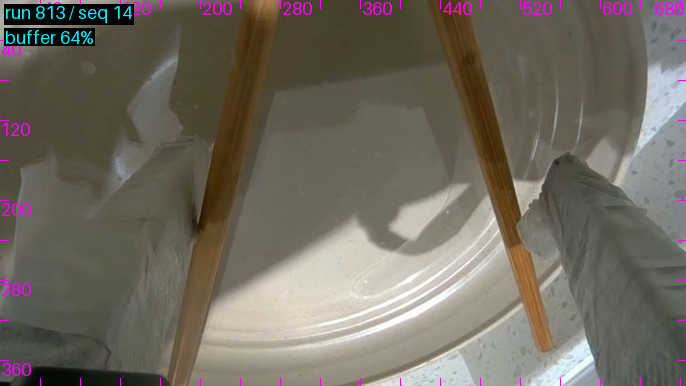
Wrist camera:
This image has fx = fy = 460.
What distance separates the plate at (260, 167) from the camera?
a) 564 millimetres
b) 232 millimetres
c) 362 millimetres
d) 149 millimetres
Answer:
d) 149 millimetres
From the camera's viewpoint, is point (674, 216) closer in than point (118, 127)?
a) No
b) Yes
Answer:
a) No
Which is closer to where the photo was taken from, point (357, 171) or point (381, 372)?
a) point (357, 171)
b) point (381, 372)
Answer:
a) point (357, 171)
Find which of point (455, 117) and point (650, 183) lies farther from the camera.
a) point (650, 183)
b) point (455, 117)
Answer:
a) point (650, 183)
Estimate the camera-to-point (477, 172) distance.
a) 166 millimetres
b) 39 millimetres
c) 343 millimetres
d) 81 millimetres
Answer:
a) 166 millimetres
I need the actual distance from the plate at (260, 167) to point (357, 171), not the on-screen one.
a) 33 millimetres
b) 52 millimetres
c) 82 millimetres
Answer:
a) 33 millimetres
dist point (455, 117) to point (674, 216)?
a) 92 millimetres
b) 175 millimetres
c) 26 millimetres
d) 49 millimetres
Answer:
a) 92 millimetres
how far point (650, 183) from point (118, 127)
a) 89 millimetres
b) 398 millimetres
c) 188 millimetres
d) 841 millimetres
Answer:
c) 188 millimetres
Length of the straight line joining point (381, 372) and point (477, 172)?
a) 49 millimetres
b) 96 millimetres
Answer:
b) 96 millimetres
